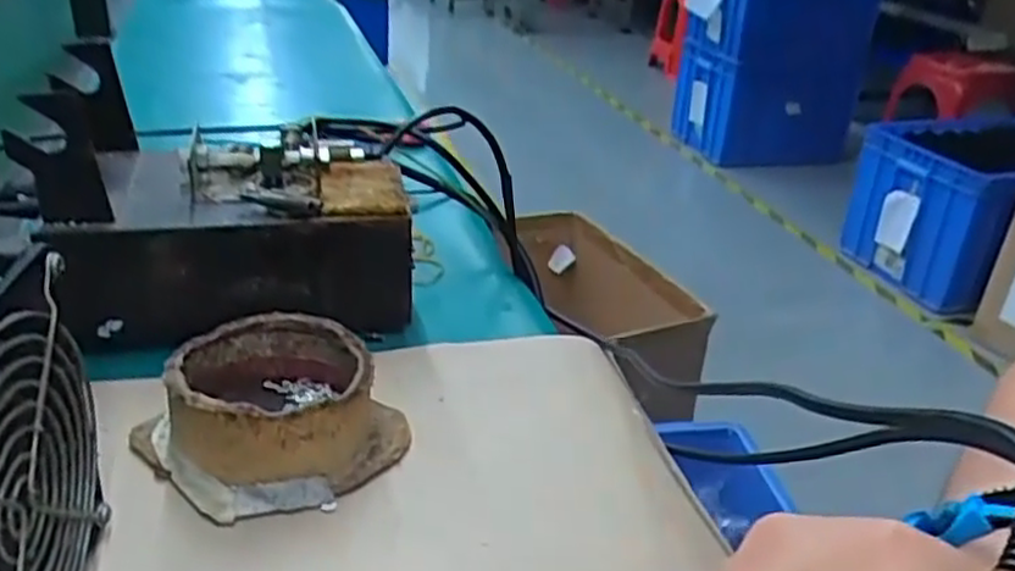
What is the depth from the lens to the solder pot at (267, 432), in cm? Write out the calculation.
Edges: (128, 435), (412, 435)
Physical span across the line of sight ≈ 12.2 cm
Span in pixels = 412 - 128 = 284 px
Focal length ≈ 850 px
Distance from the camera = focal length * physical span / span in pixels = 850 * 12.2 / 284 = 36.5 cm
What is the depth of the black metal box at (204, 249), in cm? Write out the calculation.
Edges: (40, 236), (411, 236)
Physical span across the line of sight ≈ 20.5 cm
Span in pixels = 411 - 40 = 371 px
Distance from the camera = focal length * physical span / span in pixels = 850 * 20.5 / 371 = 47.0 cm
